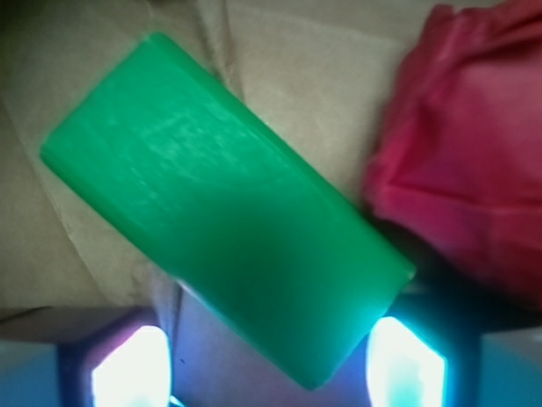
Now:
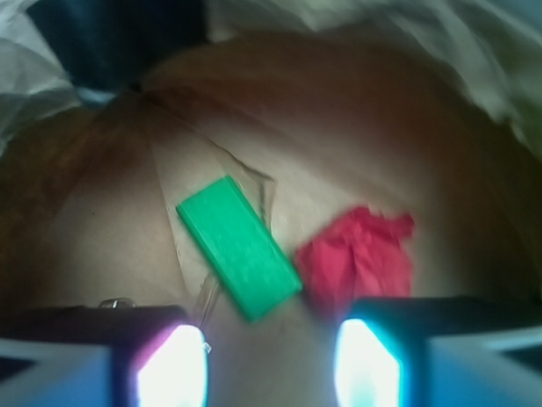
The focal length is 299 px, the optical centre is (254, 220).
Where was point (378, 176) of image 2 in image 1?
out of view
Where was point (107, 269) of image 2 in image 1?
out of view
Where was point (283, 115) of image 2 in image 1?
out of view
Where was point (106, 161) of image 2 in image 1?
out of view
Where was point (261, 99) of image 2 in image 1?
out of view
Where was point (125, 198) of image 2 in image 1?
out of view
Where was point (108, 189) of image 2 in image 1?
out of view
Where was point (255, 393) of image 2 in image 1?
out of view
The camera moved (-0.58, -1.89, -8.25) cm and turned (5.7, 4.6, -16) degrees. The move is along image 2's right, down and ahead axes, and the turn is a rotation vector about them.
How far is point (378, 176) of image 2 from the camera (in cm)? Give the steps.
In image 1: out of view, so can't triangulate
Depth ≈ 14.8 cm
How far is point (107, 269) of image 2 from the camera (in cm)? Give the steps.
In image 1: out of view, so can't triangulate
Depth ≈ 13.9 cm
